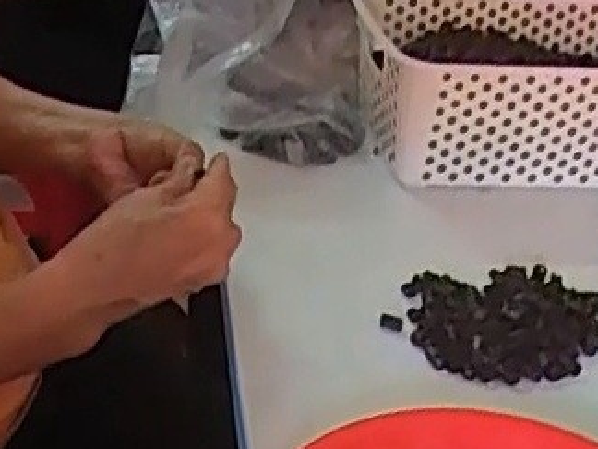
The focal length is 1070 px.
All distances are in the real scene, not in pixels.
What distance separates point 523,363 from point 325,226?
0.655 feet

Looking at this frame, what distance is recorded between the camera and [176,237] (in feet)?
1.880

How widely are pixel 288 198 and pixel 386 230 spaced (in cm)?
7.7

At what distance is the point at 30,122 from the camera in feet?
2.435

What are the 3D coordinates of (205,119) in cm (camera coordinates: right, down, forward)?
(-7.6, -8.6, 86.1)

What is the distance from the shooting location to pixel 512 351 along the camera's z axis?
2.147 ft

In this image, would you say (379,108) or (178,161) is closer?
(178,161)

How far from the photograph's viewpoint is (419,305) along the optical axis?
0.701 meters

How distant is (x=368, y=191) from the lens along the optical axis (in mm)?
836

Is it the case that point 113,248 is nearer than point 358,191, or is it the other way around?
point 113,248

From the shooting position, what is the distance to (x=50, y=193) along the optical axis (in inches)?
28.36

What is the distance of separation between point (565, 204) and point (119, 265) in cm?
43.0

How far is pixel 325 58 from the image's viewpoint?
1.006m

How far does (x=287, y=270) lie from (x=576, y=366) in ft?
0.659

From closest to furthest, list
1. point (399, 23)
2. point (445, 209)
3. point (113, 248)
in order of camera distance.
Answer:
1. point (113, 248)
2. point (445, 209)
3. point (399, 23)

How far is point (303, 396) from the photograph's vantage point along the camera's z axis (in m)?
0.648

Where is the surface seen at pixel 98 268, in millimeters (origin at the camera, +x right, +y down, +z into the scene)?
(-106, 23, 559)

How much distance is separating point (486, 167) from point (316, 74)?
0.235 m

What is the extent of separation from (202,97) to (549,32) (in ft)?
1.075

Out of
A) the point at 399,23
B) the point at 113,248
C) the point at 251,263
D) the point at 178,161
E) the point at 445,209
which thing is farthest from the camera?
the point at 399,23

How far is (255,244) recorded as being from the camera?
0.732 m

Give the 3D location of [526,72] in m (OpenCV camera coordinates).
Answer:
(0.166, -0.111, 0.781)
